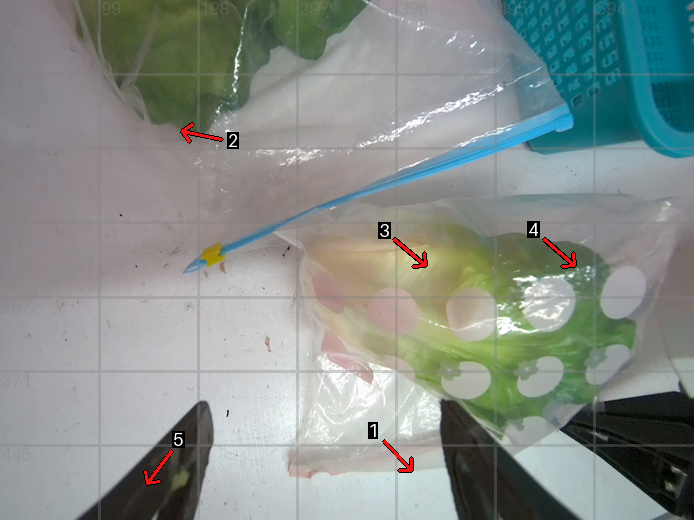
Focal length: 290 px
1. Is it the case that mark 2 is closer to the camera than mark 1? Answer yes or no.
yes
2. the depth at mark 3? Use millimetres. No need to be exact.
152 mm
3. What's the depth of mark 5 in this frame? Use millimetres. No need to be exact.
61 mm
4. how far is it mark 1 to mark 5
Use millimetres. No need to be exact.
235 mm
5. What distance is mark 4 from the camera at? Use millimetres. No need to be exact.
151 mm
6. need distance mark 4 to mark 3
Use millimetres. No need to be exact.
70 mm
